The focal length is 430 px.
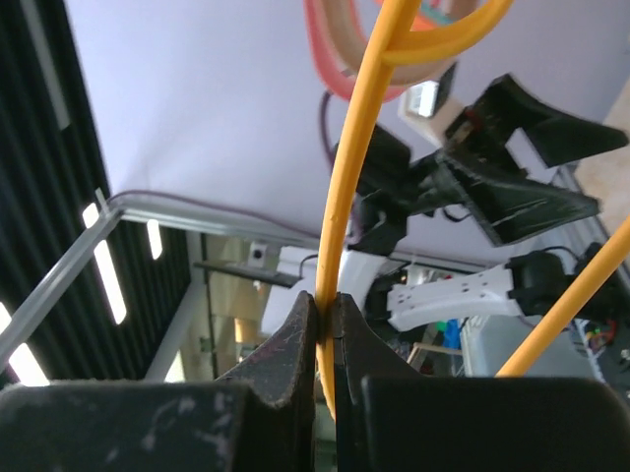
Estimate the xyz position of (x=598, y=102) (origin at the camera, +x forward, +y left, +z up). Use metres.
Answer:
(0.692, -0.484, 0.228)

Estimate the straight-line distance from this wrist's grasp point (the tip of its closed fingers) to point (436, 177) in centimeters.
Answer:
29.9

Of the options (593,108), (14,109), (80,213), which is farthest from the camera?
(80,213)

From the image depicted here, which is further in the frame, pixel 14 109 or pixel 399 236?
pixel 14 109

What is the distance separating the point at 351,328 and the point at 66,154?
295.1 centimetres

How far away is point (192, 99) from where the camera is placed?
829mm

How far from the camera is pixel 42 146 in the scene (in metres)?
2.396

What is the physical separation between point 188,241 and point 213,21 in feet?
12.551

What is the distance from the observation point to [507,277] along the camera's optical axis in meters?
0.583

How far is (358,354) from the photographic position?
8.7 centimetres

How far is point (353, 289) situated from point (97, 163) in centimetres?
286.1

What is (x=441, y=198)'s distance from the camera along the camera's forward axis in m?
0.417

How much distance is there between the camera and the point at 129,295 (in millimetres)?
3749

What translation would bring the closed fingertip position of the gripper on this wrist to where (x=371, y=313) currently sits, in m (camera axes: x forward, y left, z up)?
(0.532, -0.086, -0.103)

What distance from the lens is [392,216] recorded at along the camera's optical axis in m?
0.471

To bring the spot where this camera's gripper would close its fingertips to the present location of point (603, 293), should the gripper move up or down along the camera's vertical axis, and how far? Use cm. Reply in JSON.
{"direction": "down", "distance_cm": 6.0}

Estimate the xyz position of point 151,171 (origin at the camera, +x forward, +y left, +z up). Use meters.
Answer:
(0.958, 0.358, 0.141)

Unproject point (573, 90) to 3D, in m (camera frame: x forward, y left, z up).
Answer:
(0.690, -0.439, 0.247)

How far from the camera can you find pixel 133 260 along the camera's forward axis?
3731mm

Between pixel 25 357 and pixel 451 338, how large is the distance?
8.741 ft

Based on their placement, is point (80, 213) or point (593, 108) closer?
point (593, 108)

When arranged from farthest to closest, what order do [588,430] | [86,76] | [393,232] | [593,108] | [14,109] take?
[14,109], [86,76], [593,108], [393,232], [588,430]

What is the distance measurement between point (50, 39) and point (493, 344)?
2.556 meters

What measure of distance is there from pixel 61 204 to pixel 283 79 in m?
2.394

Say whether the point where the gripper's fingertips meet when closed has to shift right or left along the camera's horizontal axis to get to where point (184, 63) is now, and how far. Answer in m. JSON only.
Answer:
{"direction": "left", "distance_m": 0.240}

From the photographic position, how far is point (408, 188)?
0.438 meters

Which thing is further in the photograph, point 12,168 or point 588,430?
point 12,168
